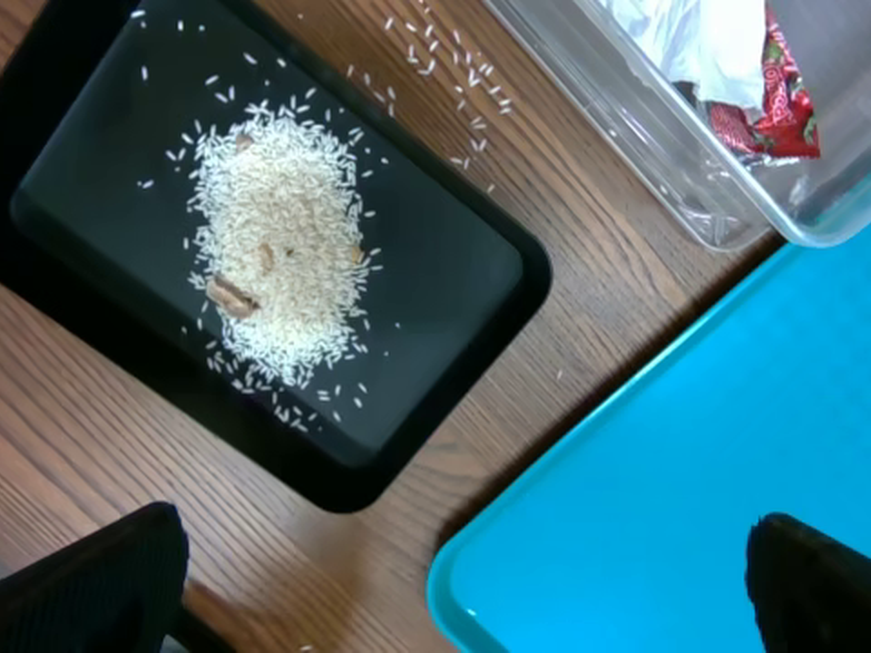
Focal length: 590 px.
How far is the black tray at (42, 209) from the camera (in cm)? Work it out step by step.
True span: about 29.8 cm
Edge pixels: (11, 61), (468, 385)
Span in the image = sqrt((468 - 11)^2 + (385 - 61)^2) = 560 px
Depth = focal length * true span / span in the image = 590 * 29.8 / 560 = 31.4 cm
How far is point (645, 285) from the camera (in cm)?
34.4
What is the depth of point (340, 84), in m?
0.32
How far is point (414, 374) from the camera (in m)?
0.35
